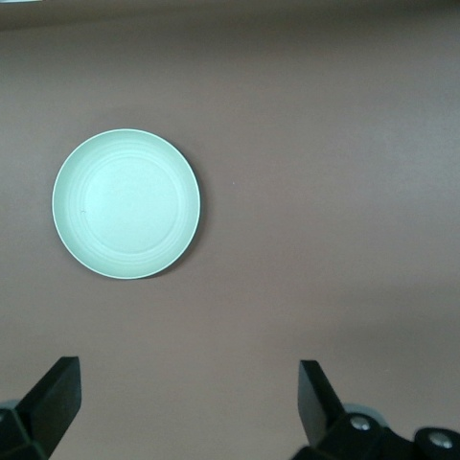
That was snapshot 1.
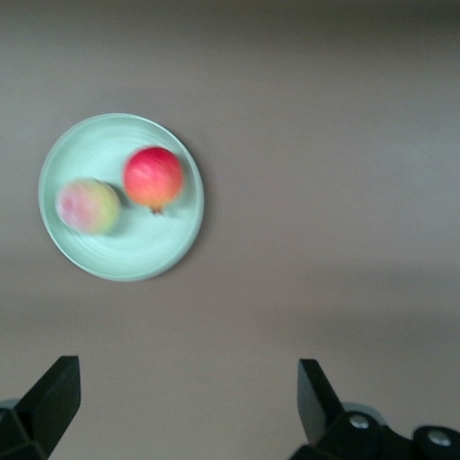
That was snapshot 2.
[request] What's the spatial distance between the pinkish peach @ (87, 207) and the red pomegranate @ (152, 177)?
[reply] Roughly 9.9 cm.
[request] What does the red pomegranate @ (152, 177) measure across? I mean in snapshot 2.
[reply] Somewhere near 7.9 cm.
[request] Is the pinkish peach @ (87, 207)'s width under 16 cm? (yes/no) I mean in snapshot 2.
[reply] yes
